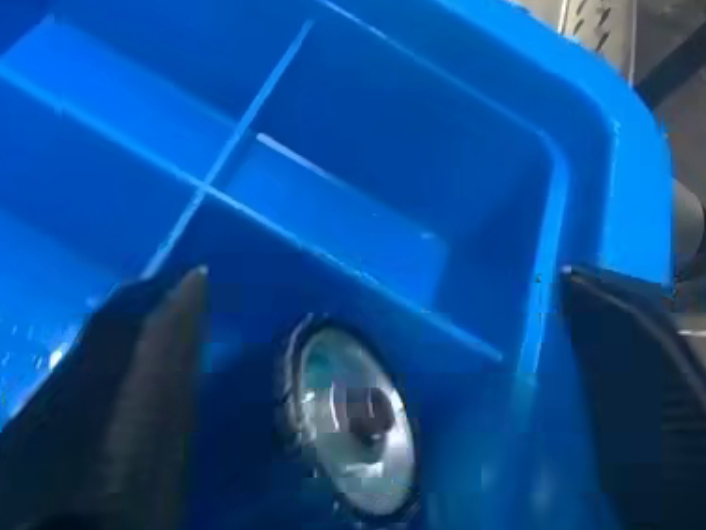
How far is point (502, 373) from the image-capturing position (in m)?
0.123

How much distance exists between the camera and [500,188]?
0.522ft

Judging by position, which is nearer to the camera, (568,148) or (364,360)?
(364,360)

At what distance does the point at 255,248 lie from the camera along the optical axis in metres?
0.120

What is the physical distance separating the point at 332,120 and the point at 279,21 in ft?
0.081

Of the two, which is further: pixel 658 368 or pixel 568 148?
pixel 568 148

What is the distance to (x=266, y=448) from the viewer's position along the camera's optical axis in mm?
103

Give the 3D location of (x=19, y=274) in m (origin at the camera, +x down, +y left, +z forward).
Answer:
(0.002, 0.061, 0.130)

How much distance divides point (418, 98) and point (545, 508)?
8.4 centimetres

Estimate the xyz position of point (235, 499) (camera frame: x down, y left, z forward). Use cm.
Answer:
(3.4, 1.7, 10.8)

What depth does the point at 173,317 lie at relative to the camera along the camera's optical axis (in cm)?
8.8

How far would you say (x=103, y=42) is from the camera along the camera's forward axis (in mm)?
159

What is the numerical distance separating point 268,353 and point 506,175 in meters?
0.072

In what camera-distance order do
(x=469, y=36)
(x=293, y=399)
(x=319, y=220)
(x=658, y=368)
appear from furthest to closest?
1. (x=319, y=220)
2. (x=469, y=36)
3. (x=293, y=399)
4. (x=658, y=368)

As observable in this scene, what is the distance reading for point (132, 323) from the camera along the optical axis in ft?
0.267

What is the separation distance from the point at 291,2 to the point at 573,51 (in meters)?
0.057

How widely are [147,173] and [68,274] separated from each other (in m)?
0.032

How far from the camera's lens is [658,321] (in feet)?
0.267

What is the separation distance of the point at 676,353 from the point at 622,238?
0.055 metres

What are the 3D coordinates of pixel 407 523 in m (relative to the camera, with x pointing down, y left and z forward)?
(0.037, -0.008, 0.107)

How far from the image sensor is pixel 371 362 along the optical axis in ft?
0.385

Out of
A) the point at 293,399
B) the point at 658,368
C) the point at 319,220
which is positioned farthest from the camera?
the point at 319,220

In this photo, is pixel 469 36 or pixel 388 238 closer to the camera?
pixel 469 36
